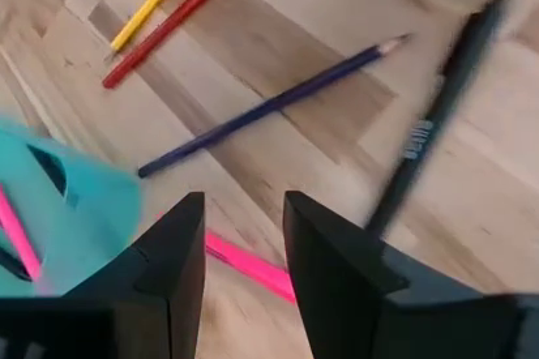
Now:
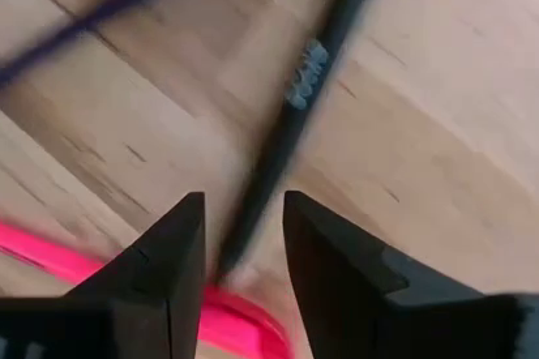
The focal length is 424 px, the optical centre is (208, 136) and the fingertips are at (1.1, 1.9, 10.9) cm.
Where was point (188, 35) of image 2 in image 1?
[340, 115]
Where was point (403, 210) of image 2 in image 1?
[493, 242]
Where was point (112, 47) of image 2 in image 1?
[290, 120]
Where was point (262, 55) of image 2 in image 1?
[390, 129]
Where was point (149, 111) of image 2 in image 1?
[310, 162]
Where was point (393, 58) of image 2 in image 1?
[483, 134]
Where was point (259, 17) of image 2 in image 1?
[388, 104]
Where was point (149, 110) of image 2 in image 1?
[310, 161]
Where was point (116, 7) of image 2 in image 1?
[294, 96]
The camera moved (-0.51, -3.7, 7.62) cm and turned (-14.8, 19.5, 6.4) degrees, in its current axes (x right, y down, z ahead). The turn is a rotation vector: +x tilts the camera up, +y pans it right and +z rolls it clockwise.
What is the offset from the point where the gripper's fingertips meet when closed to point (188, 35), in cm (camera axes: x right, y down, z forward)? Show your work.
In image 1: (340, 115)
Lens distortion: small
Corrected for the turn = (340, 115) rotated by (14.8, -19.5, -6.4) degrees = (185, -3)
Disparity in y = -3 − 35 = -38 px
Pixels from centre = -3 − 136 = -139 px
Depth = (focal length × move down − pixels from centre × move ahead) / disparity = (424 × (-3.7) − (-139) × 7.62) / (-38) = (-1568.8 − (-1059.18)) / (-38) = -509.62 / (-38) = 13.4 cm
Right of the camera = (x − centre x) × depth / focal length = (188 − 208) × 13.4 / 424 = -0.6 cm
Down from the camera = (y − centre y) × depth / focal length = (35 − 136) × 13.4 / 424 = -3.2 cm
Offset = (right, down, depth) − fingertips = (-0.6, -3.2, 13.4) − (1.1, 1.9, 10.9) = (-1.7, -5.1, 2.5) cm
If I closed now, would that point be between the fingertips? no
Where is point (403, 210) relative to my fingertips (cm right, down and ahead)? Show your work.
In image 1: (493, 242)
Lens distortion: small
Corrected for the turn = (493, 242) rotated by (14.8, -19.5, -6.4) degrees = (316, 103)
Disparity in y = 103 − 210 = -107 px
Pixels from centre = 103 − 136 = -33 px
Depth = (focal length × move down − pixels from centre × move ahead) / disparity = (424 × (-3.7) − (-33) × 7.62) / (-107) = (-1568.8 − (-251.46)) / (-107) = -1317.34 / (-107) = 12.3 cm
Right of the camera = (x − centre x) × depth / focal length = (403 − 208) × 12.3 / 424 = 5.7 cm
Down from the camera = (y − centre y) × depth / focal length = (210 − 136) × 12.3 / 424 = 2.1 cm
Offset = (right, down, depth) − fingertips = (5.7, 2.1, 12.3) − (1.1, 1.9, 10.9) = (4.6, 0.2, 1.4) cm
If I closed now, would that point be between the fingertips? maybe
